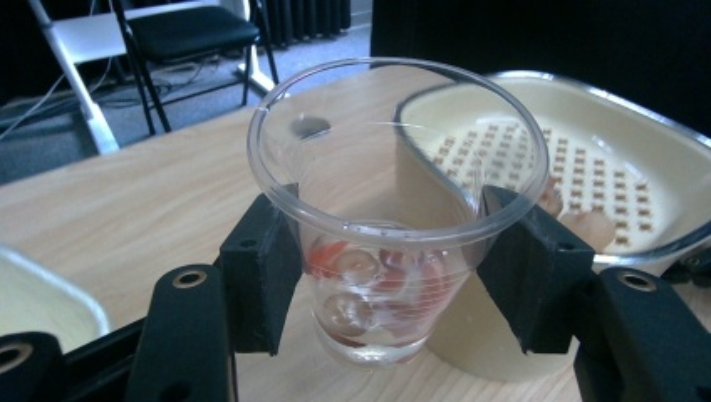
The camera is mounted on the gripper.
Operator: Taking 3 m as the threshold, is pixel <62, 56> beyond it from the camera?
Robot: no
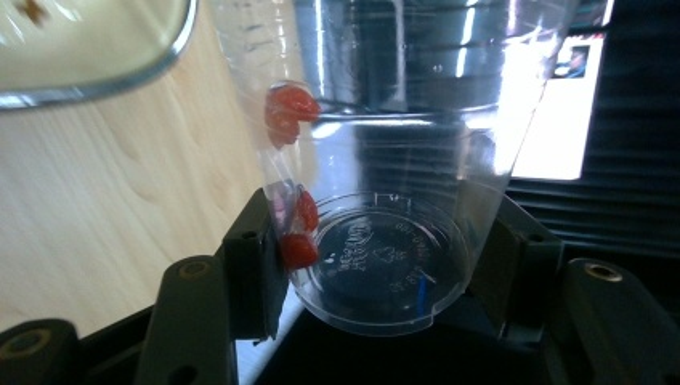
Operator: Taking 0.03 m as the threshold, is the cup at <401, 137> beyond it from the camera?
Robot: yes
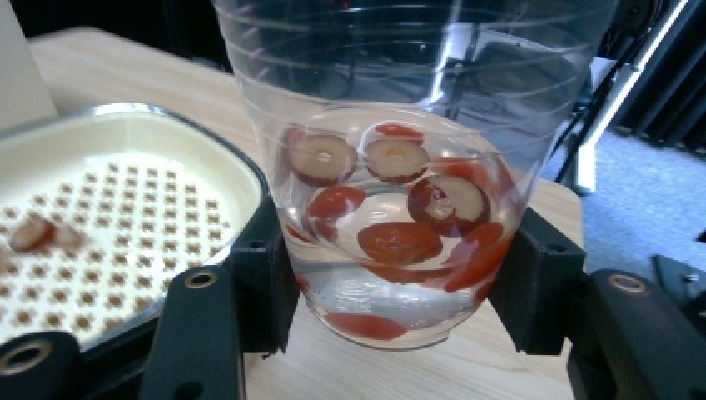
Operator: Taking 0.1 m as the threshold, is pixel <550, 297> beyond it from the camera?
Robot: no
